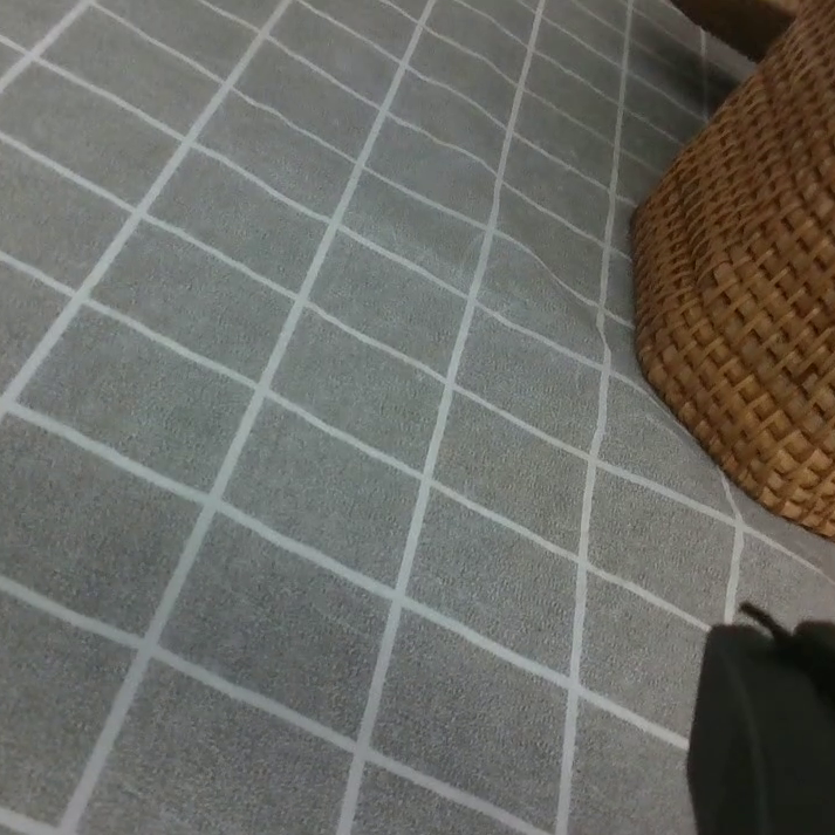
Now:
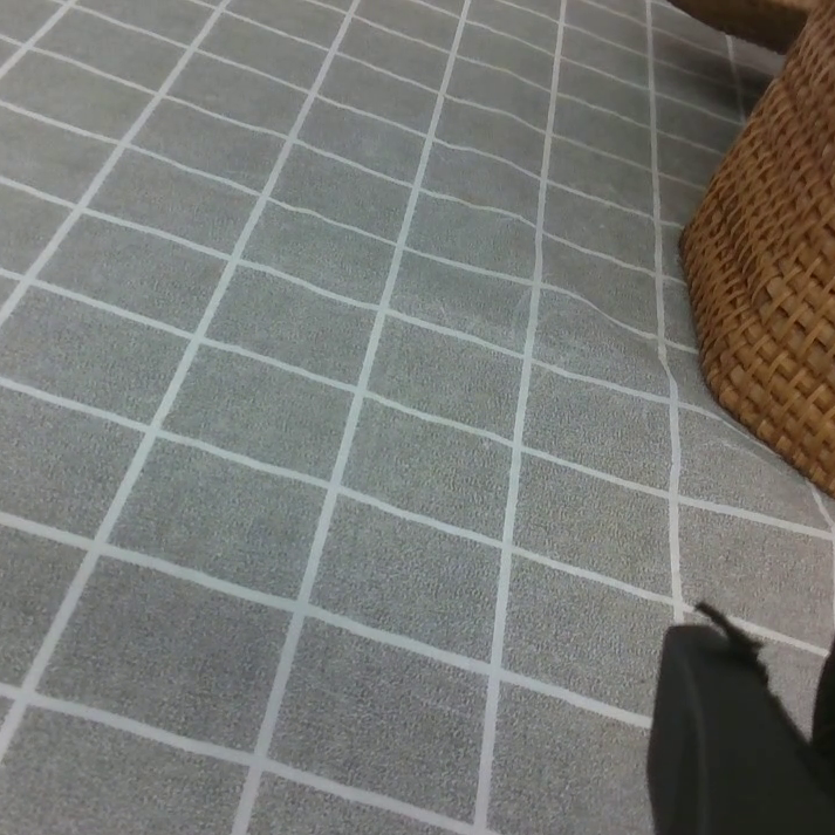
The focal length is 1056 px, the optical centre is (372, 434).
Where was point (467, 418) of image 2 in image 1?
[404, 347]
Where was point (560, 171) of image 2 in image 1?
[526, 126]
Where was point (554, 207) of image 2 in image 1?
[516, 160]
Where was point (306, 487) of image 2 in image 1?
[233, 384]
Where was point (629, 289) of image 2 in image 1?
[577, 254]
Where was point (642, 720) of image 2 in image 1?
[534, 667]
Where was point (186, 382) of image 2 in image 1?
[122, 255]
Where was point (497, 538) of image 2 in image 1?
[418, 469]
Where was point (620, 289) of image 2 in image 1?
[568, 252]
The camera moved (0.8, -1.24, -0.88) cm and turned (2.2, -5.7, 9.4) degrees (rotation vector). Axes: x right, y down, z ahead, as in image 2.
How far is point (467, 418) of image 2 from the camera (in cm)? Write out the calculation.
Same point in image 1: (404, 347)
Lens distortion: small
Without the rotation = (404, 347) rotated by (-2.2, 5.7, -9.4) degrees = (498, 374)
Shift in y = 374 − 418 = -44 px
Pixels from centre = 374 − 434 = -60 px
Depth = (focal length × move down − pixels from centre × move ahead) ÷ shift = (1056 × (-1.24) − (-60) × (-0.88)) ÷ (-44) = (-1309.44 − 52.8) ÷ (-44) = -1362.24 ÷ (-44) = 31.0 cm
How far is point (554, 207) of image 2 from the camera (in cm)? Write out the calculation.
Same point in image 1: (516, 160)
Lens distortion: small
Without the rotation = (516, 160) rotated by (-2.2, 5.7, -9.4) degrees = (578, 170)
Shift in y = 170 − 207 = -37 px
Pixels from centre = 170 − 434 = -264 px
Depth = (focal length × move down − pixels from centre × move ahead) ÷ shift = (1056 × (-1.24) − (-264) × (-0.88)) ÷ (-37) = (-1309.44 − 232.32) ÷ (-37) = -1541.76 ÷ (-37) = 41.7 cm
